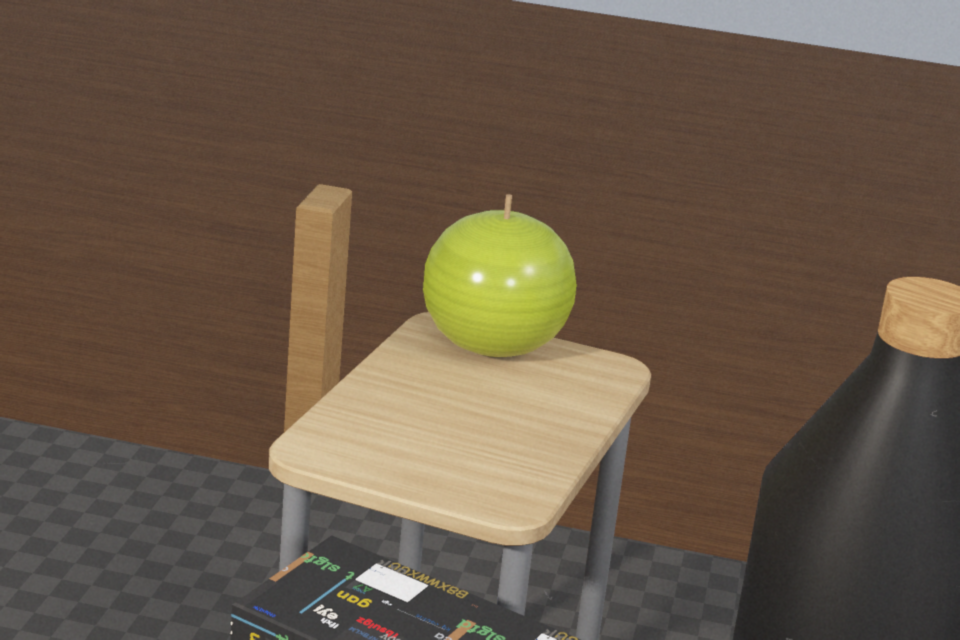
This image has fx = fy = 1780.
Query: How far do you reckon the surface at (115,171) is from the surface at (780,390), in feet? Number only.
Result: 5
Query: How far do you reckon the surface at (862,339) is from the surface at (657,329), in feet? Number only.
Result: 1
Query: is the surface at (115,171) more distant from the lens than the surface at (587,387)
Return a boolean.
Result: true
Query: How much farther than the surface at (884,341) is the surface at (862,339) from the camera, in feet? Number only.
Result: 8
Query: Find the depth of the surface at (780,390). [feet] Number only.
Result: 9
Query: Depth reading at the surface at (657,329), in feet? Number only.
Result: 10
